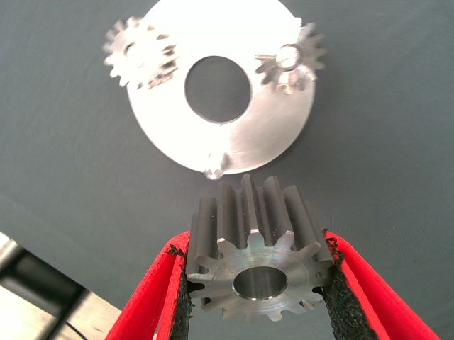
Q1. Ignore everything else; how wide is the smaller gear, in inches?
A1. about 1.5 inches

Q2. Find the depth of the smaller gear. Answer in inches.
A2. about 2.8 inches

